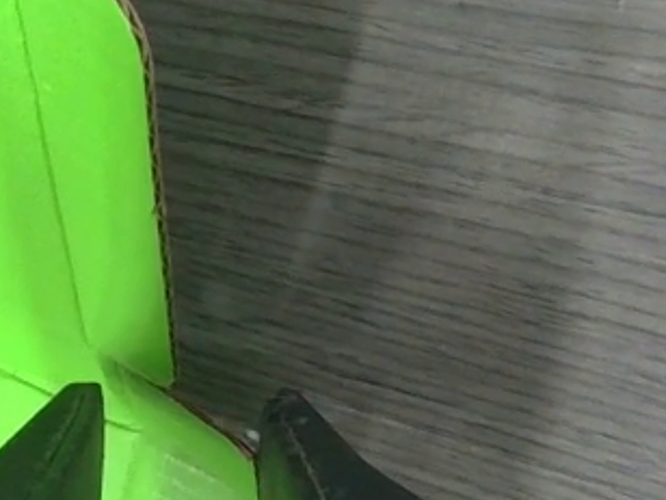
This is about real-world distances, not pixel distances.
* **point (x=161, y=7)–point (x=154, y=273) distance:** 4.5 centimeters.
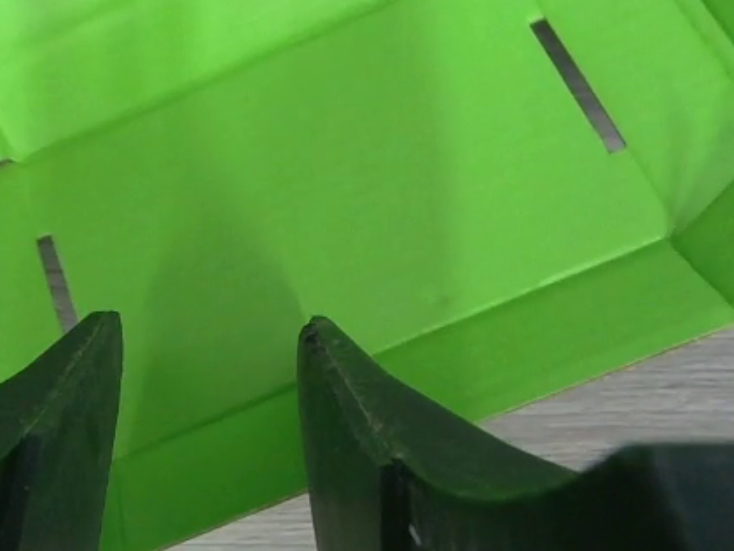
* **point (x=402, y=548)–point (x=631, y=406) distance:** 17.3 centimeters.
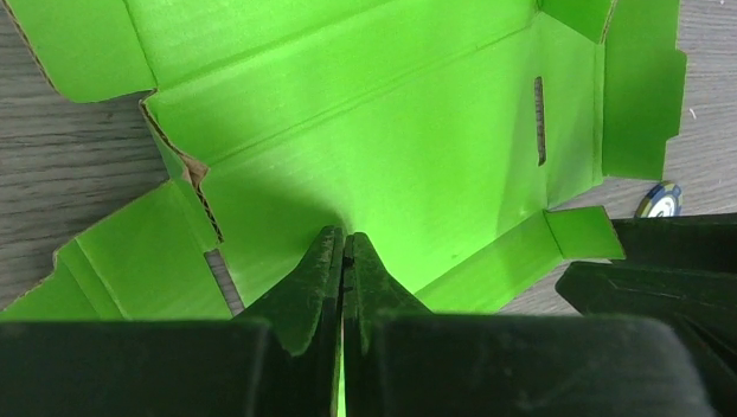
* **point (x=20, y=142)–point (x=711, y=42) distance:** 27.2 centimeters.
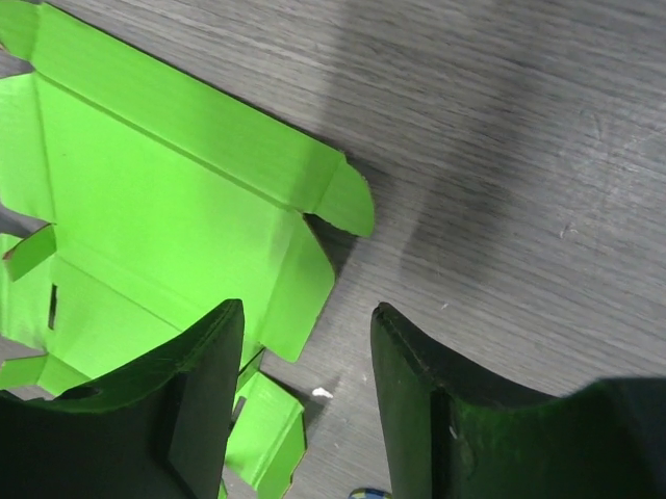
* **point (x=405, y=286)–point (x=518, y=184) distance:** 5.4 centimeters.
